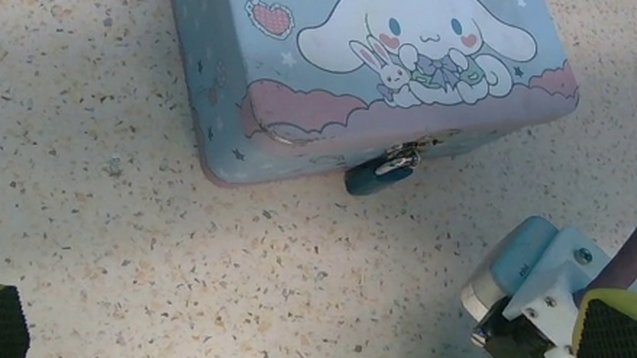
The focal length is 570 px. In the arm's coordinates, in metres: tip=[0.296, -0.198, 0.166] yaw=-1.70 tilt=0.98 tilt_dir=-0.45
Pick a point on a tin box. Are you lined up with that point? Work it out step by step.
Tin box: at (375, 9)
Where the gripper would land if lowered vertically: (128, 346)
Offset right in the picture ≈ 0.072 m
Offset up in the picture ≈ 0.130 m
Picture right, in the arm's axes = (cos(yaw), sin(yaw)) = (cos(-1.70), sin(-1.70)) = (-0.129, -0.992)
Picture up, in the arm's axes = (-sin(yaw), cos(yaw)) = (0.992, -0.129)
Move = offset right × picture right + offset up × picture up = 0.072 × (-0.129, -0.992) + 0.130 × (0.992, -0.129) = (0.120, -0.088) m
Goal = tip + move = (0.296, -0.198) + (0.120, -0.088) = (0.416, -0.286) m
Length of the move = √(0.120² + (-0.088)²) = 0.149 m
Lined up (within 0.02 m)? 0.149 ≥ 0.02, so no
